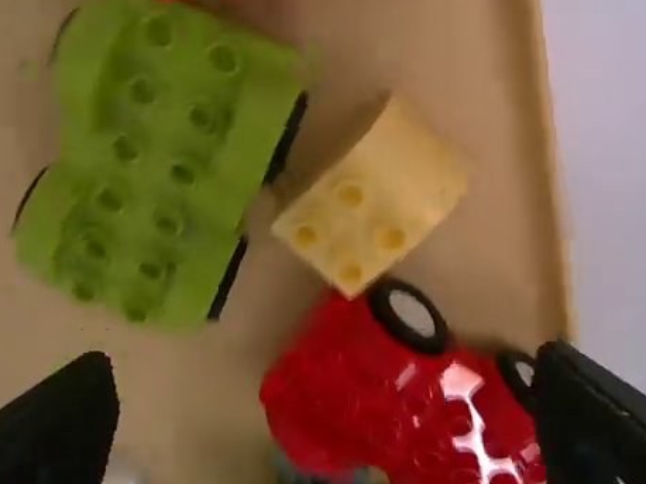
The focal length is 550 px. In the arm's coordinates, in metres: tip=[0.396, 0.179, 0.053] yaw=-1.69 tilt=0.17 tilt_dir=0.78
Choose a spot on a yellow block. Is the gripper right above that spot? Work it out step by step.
Yellow block: at (373, 198)
Where the gripper would land: (351, 236)
Error right in the picture ≈ 0.005 m
Error up in the picture ≈ 0.011 m
Picture right, in the arm's axes = (cos(yaw), sin(yaw)) = (cos(-1.69), sin(-1.69)) = (-0.119, -0.993)
Picture up, in the arm's axes = (-sin(yaw), cos(yaw)) = (0.993, -0.119)
Move = error right × picture right + error up × picture up = 0.005 × (-0.119, -0.993) + 0.011 × (0.993, -0.119) = (0.010, -0.006) m
Target = tip + move = (0.396, 0.179) + (0.010, -0.006) = (0.406, 0.173) m
Distance to move = √(0.010² + (-0.006)²) = 0.012 m
Lined up (within 0.02 m)? 0.012 < 0.02, so yes
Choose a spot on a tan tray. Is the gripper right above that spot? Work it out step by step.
Tan tray: at (542, 116)
Where the gripper would land: (351, 236)
Error right in the picture ≈ 0.050 m
Error up in the picture ≈ 0.028 m
Picture right, in the arm's axes = (cos(yaw), sin(yaw)) = (cos(-1.69), sin(-1.69)) = (-0.119, -0.993)
Picture up, in the arm's axes = (-sin(yaw), cos(yaw)) = (0.993, -0.119)
Move = error right × picture right + error up × picture up = 0.050 × (-0.119, -0.993) + 0.028 × (0.993, -0.119) = (0.022, -0.053) m
Target = tip + move = (0.396, 0.179) + (0.022, -0.053) = (0.418, 0.126) m
Distance to move = √(0.022² + (-0.053)²) = 0.057 m
Lined up (within 0.02 m)? 0.057 ≥ 0.02, so no
